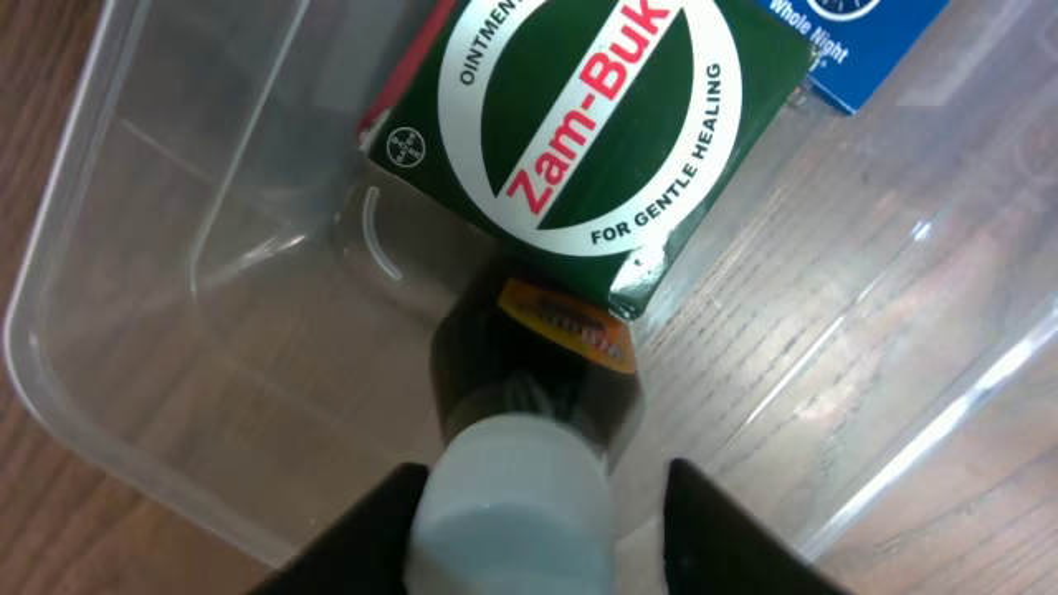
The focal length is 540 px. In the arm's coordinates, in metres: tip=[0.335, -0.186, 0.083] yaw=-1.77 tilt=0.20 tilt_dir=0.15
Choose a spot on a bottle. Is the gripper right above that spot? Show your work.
Bottle: at (538, 390)
Going straight down, the gripper lands at: (527, 488)
Gap right in the image ~ 0.001 m
Gap up in the image ~ 0.015 m
Image right, in the arm's axes = (cos(yaw), sin(yaw)) = (cos(-1.77), sin(-1.77)) = (-0.198, -0.980)
Image up, in the arm's axes = (-sin(yaw), cos(yaw)) = (0.980, -0.198)
Move = gap right * image right + gap up * image up = 0.001 * (-0.198, -0.980) + 0.015 * (0.980, -0.198) = (0.015, -0.004) m
Goal = tip + move = (0.335, -0.186) + (0.015, -0.004) = (0.350, -0.190) m
Length of the move = sqrt(0.015**2 + (-0.004)**2) = 0.016 m
Lined up (within 0.02 m)? 0.016 < 0.02, so yes
